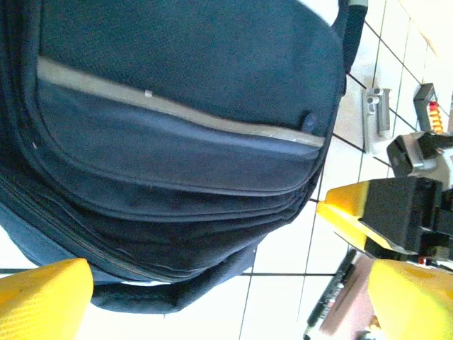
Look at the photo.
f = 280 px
Query: The coarse-woven navy backpack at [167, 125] — how much sideways and how much up or down to line up (inches)? Answer in JSON. Use signs: + is right and up.
Result: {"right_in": -1.6, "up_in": 0.6}
Query: Looking down the gripper's axis, how far ahead of the tips is the coarse-woven navy backpack (inches)? Answer in JSON.
Result: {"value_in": 4.5}
